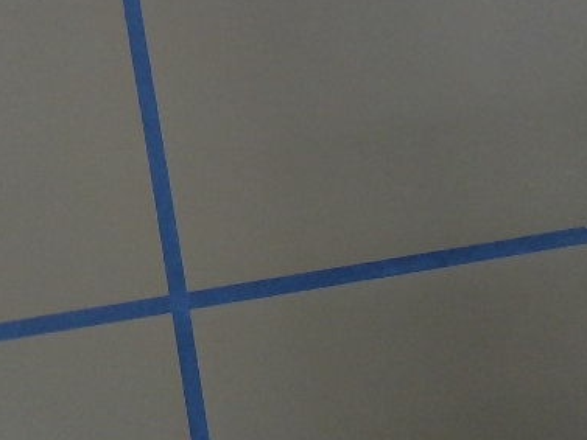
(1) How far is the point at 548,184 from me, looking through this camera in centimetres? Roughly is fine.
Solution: 43
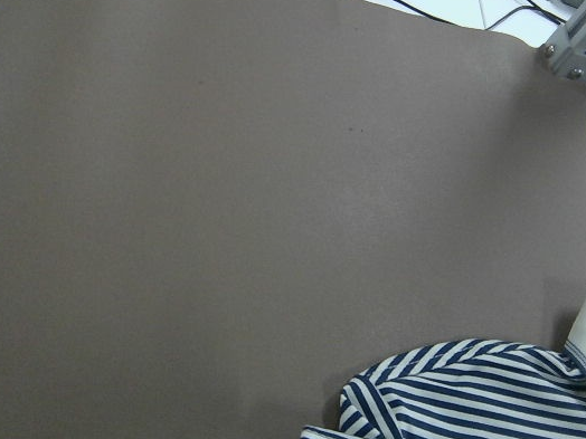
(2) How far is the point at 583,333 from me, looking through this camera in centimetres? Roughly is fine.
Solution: 27
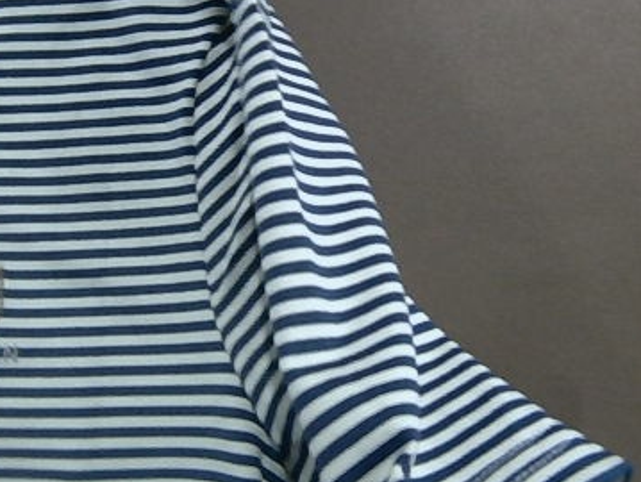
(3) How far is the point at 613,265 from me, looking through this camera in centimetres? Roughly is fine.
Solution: 24
